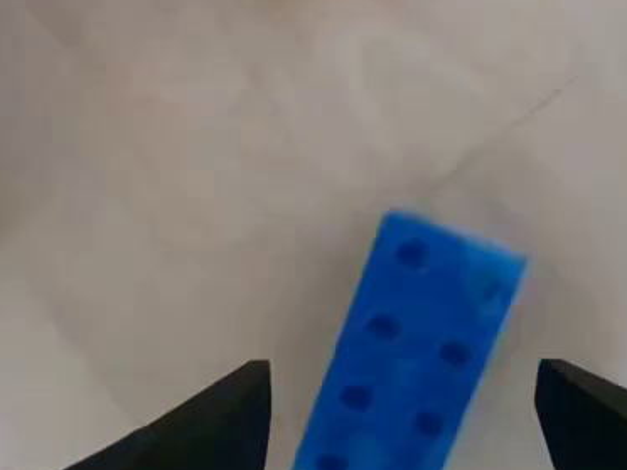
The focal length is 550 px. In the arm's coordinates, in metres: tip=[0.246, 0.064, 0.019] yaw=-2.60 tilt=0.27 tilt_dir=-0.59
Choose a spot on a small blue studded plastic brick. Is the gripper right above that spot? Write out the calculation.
Small blue studded plastic brick: at (440, 278)
Where the gripper would land: (404, 368)
Gap right in the picture ≈ 0.008 m
Gap up in the picture ≈ 0.020 m
Picture right, in the arm's axes = (cos(yaw), sin(yaw)) = (cos(-2.60), sin(-2.60)) = (-0.857, -0.516)
Picture up, in the arm's axes = (-sin(yaw), cos(yaw)) = (0.516, -0.857)
Move = gap right × picture right + gap up × picture up = 0.008 × (-0.857, -0.516) + 0.020 × (0.516, -0.857) = (0.003, -0.021) m
Target = tip + move = (0.246, 0.064) + (0.003, -0.021) = (0.249, 0.043) m
Distance to move = √(0.003² + (-0.021)²) = 0.021 m
Lined up (within 0.02 m)? 0.021 ≥ 0.02, so no
